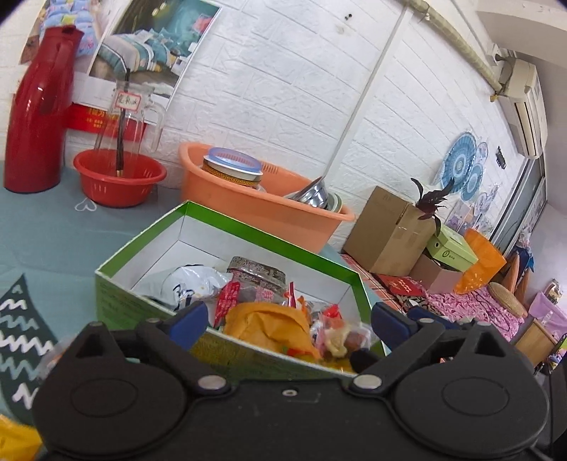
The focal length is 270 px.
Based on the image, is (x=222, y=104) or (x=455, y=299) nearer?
(x=222, y=104)

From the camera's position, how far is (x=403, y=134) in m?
0.75

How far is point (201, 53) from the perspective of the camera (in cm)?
40.8

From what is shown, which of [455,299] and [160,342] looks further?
[455,299]

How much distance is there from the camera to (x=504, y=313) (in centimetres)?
121.0

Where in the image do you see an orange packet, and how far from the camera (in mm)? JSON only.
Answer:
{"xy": [269, 327], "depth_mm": 217}

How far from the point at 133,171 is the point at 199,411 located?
49.3cm

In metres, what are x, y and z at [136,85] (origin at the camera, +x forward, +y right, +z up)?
(0.327, -0.256, 0.262)

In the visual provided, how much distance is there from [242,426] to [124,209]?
44.1 centimetres

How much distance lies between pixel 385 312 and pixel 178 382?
0.10m

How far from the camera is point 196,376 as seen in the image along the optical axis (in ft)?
0.20

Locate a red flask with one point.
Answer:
(35,110)

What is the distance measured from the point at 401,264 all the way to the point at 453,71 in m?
0.76

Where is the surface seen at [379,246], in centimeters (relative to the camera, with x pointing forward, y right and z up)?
(78.1, 27.2, -1.1)

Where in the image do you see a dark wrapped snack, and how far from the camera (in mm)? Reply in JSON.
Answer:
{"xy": [256, 273], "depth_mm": 334}

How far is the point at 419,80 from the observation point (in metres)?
0.65

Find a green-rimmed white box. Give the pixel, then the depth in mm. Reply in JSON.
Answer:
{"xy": [247, 227], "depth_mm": 363}

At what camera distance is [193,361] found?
0.07 metres

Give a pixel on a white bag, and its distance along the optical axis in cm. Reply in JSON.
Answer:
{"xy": [191, 283], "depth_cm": 24.0}

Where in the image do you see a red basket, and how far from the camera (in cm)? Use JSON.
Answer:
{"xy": [118, 181], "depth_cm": 32.5}

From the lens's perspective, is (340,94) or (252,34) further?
(340,94)

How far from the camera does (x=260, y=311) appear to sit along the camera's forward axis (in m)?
0.22

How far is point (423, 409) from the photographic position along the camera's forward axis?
4.6 centimetres
